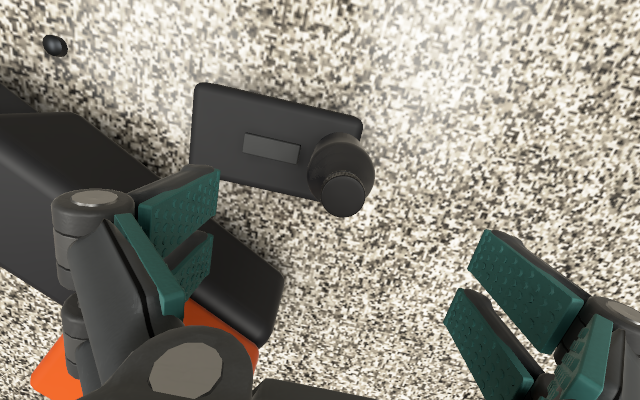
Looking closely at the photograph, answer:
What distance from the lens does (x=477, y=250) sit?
12.1 centimetres

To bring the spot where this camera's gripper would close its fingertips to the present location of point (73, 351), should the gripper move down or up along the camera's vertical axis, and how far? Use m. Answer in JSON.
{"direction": "down", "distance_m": 0.017}

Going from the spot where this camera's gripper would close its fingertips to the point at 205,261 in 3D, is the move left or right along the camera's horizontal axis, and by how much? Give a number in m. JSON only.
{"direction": "left", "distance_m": 0.059}

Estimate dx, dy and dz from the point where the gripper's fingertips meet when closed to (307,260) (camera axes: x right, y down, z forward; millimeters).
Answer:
(-27, 64, 282)

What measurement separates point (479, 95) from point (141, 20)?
0.390m

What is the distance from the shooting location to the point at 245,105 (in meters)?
0.290

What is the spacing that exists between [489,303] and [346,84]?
0.911 feet

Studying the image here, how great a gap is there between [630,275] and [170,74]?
657 millimetres

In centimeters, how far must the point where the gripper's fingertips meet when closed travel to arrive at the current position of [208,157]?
23.4

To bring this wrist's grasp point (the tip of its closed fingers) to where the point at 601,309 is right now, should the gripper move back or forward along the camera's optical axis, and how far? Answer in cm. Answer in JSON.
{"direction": "back", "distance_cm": 5.3}

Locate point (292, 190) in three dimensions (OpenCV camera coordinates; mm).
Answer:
(-31, -11, 318)

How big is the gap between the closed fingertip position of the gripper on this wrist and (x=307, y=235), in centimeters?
27.1

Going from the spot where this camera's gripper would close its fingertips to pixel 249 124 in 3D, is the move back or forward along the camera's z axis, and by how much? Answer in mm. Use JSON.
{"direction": "forward", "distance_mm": 169}

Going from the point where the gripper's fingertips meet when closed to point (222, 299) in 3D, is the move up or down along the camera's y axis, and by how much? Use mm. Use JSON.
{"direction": "down", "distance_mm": 77}

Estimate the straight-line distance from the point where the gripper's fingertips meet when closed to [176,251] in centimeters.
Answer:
6.6

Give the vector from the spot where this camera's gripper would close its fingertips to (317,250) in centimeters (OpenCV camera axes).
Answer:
(-1.3, 4.8, 27.6)

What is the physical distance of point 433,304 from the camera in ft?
1.391

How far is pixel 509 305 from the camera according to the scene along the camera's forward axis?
0.322ft

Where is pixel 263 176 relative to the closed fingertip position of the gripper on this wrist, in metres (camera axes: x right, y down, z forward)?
(-0.071, -0.049, 0.187)

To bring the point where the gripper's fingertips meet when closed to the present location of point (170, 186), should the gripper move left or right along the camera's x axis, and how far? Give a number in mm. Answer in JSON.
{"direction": "left", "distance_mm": 55}
